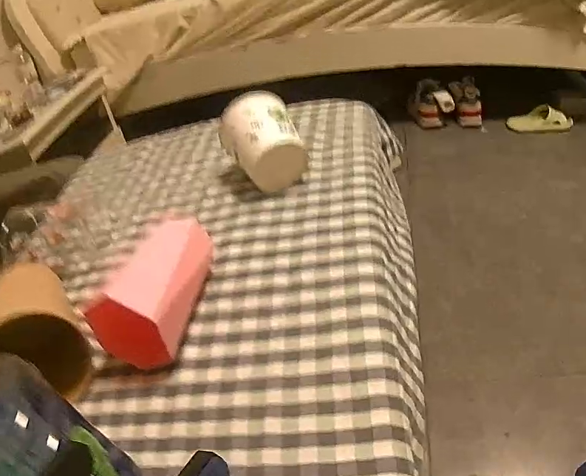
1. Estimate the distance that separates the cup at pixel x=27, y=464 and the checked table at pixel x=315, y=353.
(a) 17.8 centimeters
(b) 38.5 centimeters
a
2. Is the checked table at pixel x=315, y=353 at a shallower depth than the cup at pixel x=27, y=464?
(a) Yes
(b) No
b
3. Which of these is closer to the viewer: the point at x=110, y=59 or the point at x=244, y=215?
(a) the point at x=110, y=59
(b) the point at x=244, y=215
b
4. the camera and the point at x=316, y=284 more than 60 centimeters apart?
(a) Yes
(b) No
b
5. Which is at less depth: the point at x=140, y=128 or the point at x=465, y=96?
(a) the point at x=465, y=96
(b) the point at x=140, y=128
a
